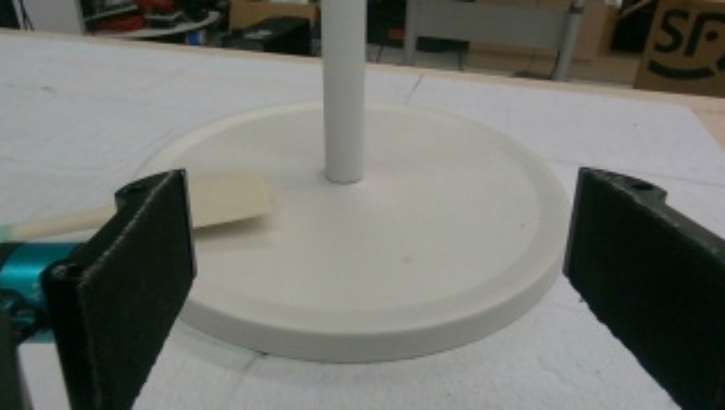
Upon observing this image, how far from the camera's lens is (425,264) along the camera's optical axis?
191 mm

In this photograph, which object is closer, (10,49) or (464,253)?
(464,253)

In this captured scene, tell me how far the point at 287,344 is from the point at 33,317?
0.105 meters

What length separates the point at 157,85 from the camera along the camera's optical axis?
1.258ft

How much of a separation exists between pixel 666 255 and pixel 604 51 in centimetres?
254.7

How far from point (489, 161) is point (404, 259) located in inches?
3.78

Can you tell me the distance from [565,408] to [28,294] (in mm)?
145

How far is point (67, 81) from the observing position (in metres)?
0.390

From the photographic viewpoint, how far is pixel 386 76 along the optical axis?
41.1 cm

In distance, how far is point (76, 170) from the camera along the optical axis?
10.37 inches

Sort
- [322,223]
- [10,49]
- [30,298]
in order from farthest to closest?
[10,49] > [322,223] > [30,298]

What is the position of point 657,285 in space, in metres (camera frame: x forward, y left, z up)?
(0.080, -0.045, -0.012)

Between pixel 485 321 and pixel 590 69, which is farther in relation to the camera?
pixel 590 69

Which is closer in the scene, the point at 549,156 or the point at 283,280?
the point at 283,280

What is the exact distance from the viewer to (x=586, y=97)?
382 millimetres

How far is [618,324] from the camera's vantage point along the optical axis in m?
0.090

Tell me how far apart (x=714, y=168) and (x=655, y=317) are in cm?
26.1

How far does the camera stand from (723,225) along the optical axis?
240mm

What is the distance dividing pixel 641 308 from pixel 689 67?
1671 millimetres

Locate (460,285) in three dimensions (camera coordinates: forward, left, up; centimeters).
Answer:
(18.3, -3.4, -2.8)

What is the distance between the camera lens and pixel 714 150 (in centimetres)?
30.9

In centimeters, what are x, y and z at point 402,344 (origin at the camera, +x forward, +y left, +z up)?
(16.4, -1.3, -4.5)

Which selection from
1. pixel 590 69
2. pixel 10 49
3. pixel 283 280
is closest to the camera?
pixel 283 280
